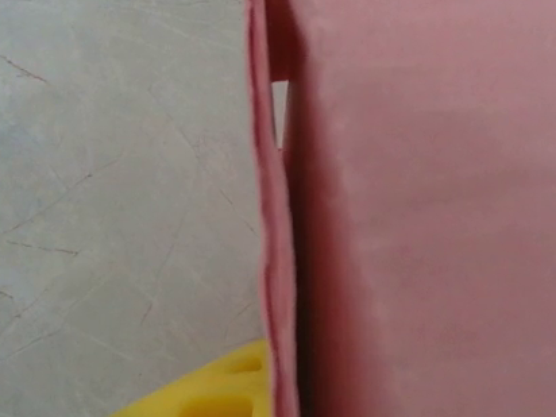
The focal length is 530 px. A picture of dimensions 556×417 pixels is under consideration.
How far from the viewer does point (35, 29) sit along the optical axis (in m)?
0.141

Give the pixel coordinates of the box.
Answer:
(506, 182)

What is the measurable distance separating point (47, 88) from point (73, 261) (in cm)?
4.6

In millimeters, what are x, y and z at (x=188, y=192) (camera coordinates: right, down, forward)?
(-23, -4, 137)

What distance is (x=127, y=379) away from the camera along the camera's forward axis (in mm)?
126

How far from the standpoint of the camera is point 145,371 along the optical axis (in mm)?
127

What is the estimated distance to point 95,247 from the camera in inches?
5.17

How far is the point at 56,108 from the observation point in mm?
137

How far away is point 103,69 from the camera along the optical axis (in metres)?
0.141

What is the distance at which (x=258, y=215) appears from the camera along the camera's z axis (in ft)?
0.453

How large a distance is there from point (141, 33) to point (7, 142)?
4.5 centimetres

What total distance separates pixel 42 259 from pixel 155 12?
0.239 ft

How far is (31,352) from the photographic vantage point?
124mm

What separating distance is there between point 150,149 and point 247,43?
1.63 inches

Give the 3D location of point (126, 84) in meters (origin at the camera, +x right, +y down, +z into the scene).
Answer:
(-0.041, -0.033, 0.141)
